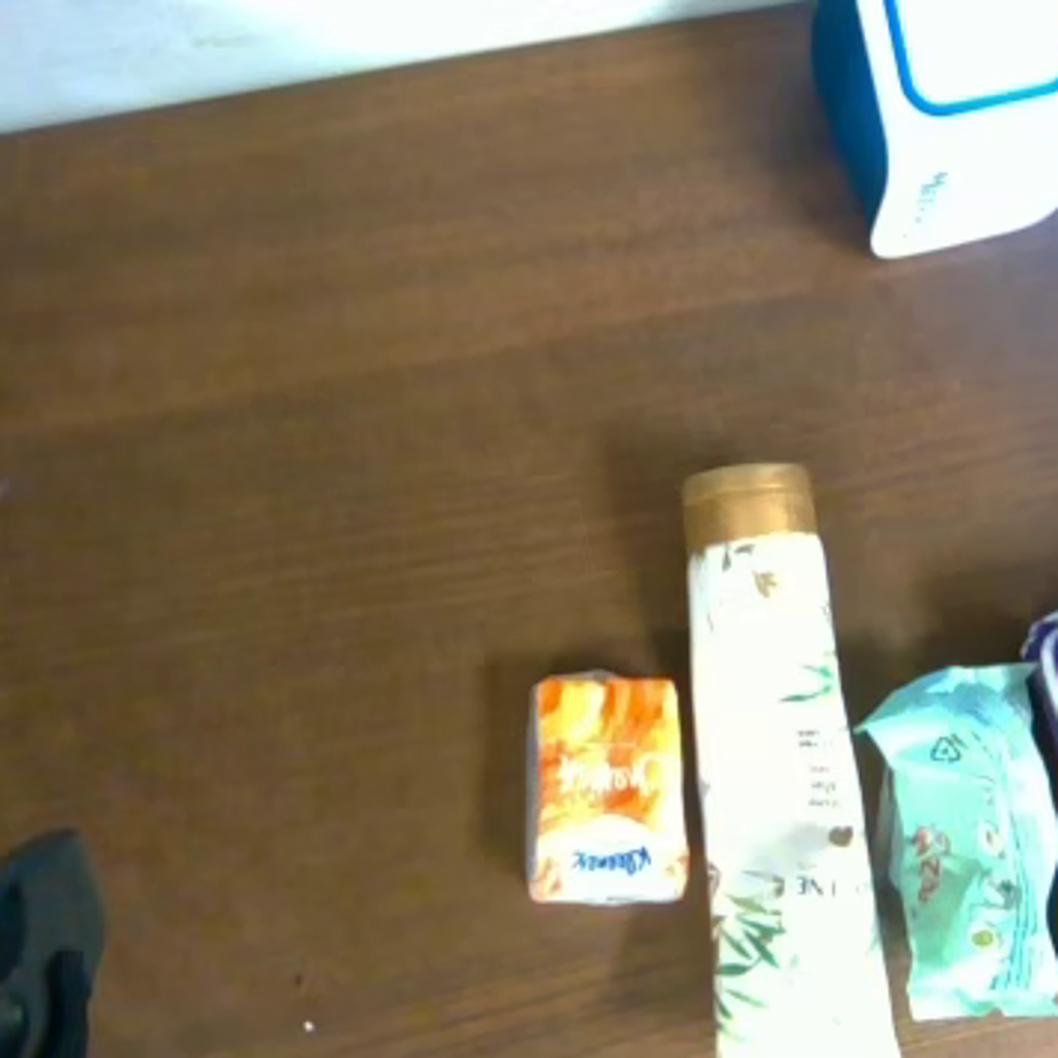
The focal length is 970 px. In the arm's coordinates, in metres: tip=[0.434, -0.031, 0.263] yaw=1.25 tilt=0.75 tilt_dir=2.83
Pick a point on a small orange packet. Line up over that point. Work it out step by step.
Small orange packet: pixel (610, 851)
Where the gripper would land: (579, 840)
Error right in the image ≈ 0.011 m
Error up in the image ≈ -0.004 m
Image right, in the arm's axes = (cos(yaw), sin(yaw)) = (cos(1.25), sin(1.25)) = (0.315, 0.949)
Image up, in the arm's axes = (-sin(yaw), cos(yaw)) = (-0.949, 0.315)
Move = error right × image right + error up × image up = 0.011 × (0.315, 0.949) + (-0.004) × (-0.949, 0.315) = (0.007, 0.009) m
New position = tip + move = (0.434, -0.031) + (0.007, 0.009) = (0.441, -0.022) m
Length of the move = √(0.007² + 0.009²) = 0.011 m
Already lined up (within 0.02 m)? 0.011 < 0.02, so yes
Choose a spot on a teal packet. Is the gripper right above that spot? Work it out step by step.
Teal packet: pixel (967, 836)
Where the gripper would land: (579, 840)
Error right in the image ≈ 0.127 m
Error up in the image ≈ 0.002 m
Image right, in the arm's axes = (cos(yaw), sin(yaw)) = (cos(1.25), sin(1.25)) = (0.315, 0.949)
Image up, in the arm's axes = (-sin(yaw), cos(yaw)) = (-0.949, 0.315)
Move = error right × image right + error up × image up = 0.127 × (0.315, 0.949) + 0.002 × (-0.949, 0.315) = (0.038, 0.121) m
New position = tip + move = (0.434, -0.031) + (0.038, 0.121) = (0.472, 0.090) m
Length of the move = √(0.038² + 0.121²) = 0.127 m
Lined up (within 0.02 m)? 0.127 ≥ 0.02, so no
